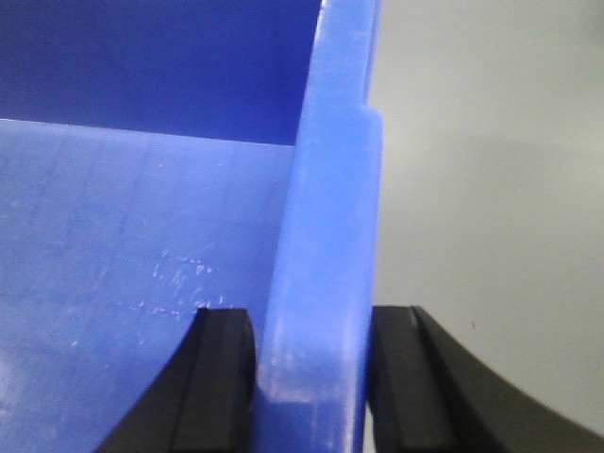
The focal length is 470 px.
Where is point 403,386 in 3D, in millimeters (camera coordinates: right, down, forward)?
(19, 32, 86)

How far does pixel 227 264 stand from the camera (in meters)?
0.281

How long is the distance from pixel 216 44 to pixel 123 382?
185 mm

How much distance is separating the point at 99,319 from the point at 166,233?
0.061m

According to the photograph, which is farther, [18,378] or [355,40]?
[18,378]

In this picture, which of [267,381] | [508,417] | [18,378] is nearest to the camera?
[508,417]

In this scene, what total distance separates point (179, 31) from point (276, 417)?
0.199 metres

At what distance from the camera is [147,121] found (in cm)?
30.9

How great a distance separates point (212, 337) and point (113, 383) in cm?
19.0

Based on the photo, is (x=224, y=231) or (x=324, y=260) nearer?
(x=324, y=260)

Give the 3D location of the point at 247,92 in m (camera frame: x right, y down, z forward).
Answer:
(-0.029, -0.067, 0.265)

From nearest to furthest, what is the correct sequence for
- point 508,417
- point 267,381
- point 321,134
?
point 508,417 → point 267,381 → point 321,134

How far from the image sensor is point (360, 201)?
0.361 feet

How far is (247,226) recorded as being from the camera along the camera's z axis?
11.44 inches

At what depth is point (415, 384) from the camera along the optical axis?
87 mm

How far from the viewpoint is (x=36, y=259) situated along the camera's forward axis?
11.36 inches

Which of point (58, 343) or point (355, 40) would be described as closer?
point (355, 40)

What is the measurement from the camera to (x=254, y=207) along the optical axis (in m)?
0.297

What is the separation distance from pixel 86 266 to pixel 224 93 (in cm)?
13.3

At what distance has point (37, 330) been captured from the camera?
0.269 metres

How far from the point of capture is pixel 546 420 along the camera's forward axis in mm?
68

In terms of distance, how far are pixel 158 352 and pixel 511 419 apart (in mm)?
225

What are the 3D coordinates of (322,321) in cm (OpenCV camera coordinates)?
(0.5, 2.3, 9.6)
